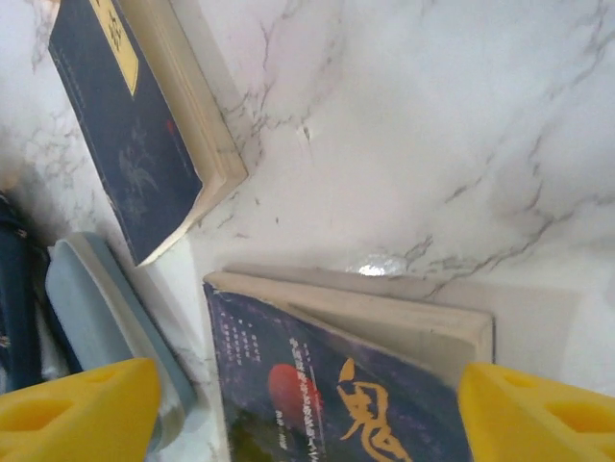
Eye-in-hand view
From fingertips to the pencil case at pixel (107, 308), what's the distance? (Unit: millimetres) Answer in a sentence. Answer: The gap between the jaw tips and the pencil case is about 222 mm.
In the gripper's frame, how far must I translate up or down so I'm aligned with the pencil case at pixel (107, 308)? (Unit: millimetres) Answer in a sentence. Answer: The TCP, moving up or down in gripper coordinates to center on the pencil case at pixel (107, 308), needs to go 85 mm down.
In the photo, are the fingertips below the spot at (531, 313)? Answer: Yes.
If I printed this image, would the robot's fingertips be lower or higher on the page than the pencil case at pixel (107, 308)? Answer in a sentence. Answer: In the image, the robot's fingertips appear lower than the pencil case at pixel (107, 308).
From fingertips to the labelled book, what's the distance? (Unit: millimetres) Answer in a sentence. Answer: The gap between the jaw tips and the labelled book is about 217 mm.
